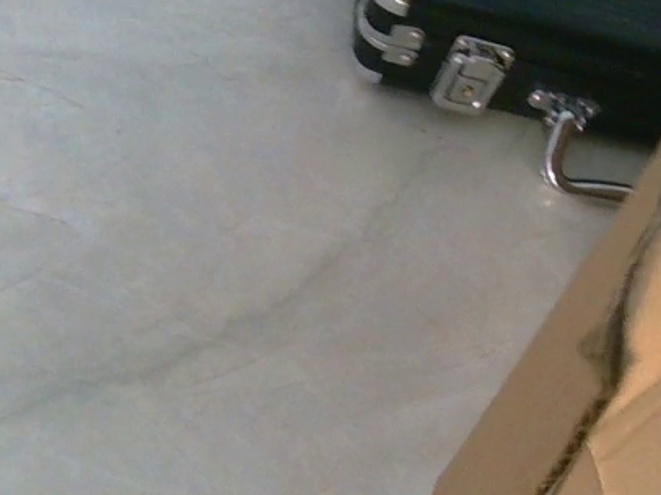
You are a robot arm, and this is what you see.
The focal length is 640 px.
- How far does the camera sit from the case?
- 0.269 m
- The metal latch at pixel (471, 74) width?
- 0.028 m
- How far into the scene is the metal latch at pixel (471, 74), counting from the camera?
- 0.282 m
